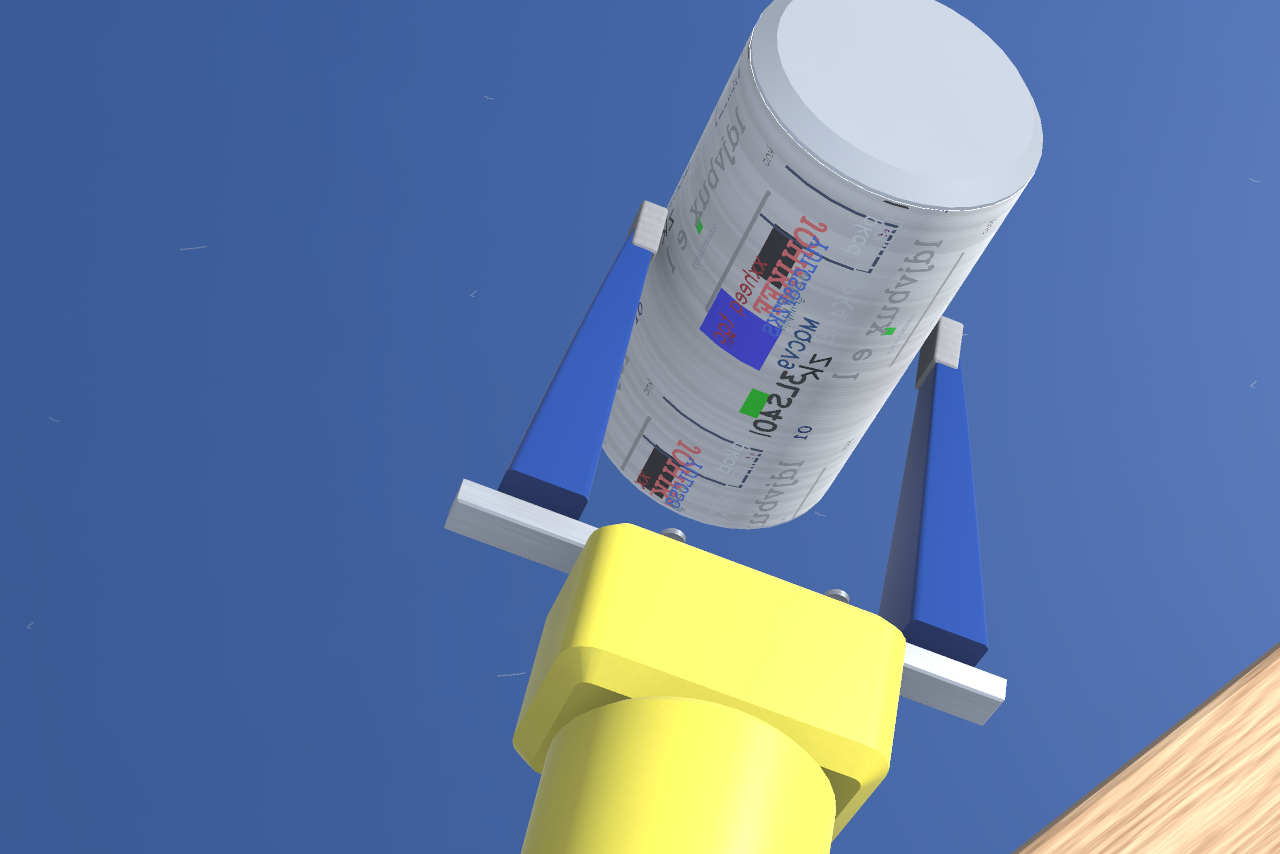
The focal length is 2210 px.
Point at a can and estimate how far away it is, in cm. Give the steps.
Location: (814, 250)
Endpoints: (675, 191), (936, 322)
Size in pixels = √((936 - 675)² + (322 - 191)²) = 292 px
Actual size ≈ 6.4 cm
Distance = focal length · actual size / size in pixels = 2210 · 6.4 / 292 = 48.4 cm
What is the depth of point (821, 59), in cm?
45.4
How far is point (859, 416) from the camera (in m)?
0.504
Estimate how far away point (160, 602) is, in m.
1.399
